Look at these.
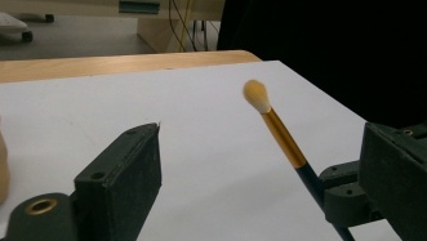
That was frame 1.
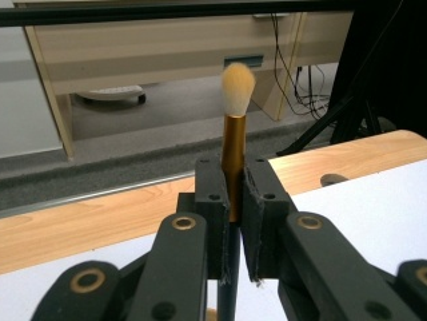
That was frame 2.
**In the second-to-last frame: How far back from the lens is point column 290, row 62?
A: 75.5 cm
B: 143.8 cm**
B

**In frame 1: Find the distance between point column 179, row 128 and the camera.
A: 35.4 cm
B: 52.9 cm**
A

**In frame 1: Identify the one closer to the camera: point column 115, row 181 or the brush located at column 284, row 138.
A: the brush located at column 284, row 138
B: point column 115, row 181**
B

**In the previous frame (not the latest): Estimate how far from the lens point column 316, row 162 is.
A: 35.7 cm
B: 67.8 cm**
A

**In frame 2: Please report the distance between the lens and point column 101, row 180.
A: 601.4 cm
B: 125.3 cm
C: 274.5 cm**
B

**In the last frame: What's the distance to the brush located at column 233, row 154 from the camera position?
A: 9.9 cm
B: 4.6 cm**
A

